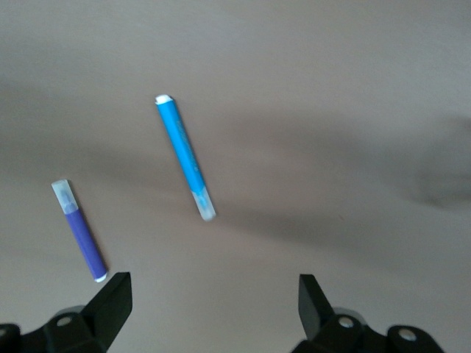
TCP approach distance the blue marker at <165, 104> = 11.0 cm.
the blue marker at <165, 104> side relative to gripper (left/right) = Left.
